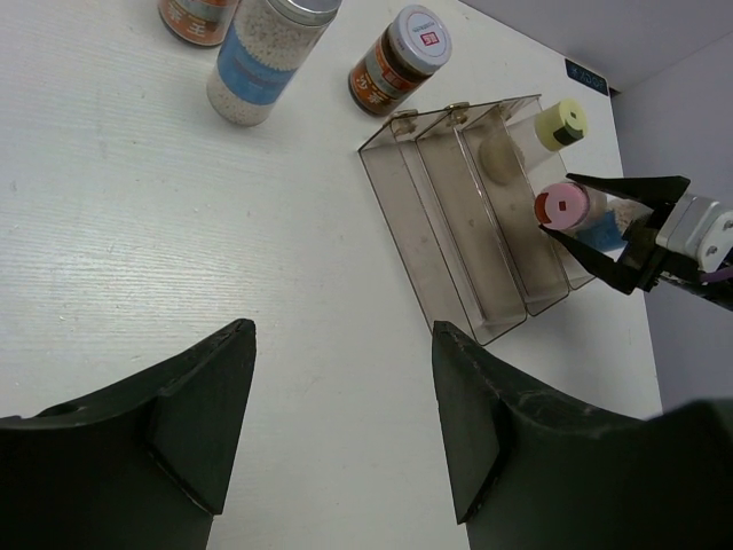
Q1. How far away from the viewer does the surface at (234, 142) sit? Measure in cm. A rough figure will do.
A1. 40

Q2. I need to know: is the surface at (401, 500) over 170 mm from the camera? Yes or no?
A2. yes

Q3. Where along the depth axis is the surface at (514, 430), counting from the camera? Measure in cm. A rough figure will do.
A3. 7

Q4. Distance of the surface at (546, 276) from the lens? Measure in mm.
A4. 517

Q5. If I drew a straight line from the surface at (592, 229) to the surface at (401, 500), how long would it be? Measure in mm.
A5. 376

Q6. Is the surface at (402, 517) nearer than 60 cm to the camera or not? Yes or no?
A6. yes

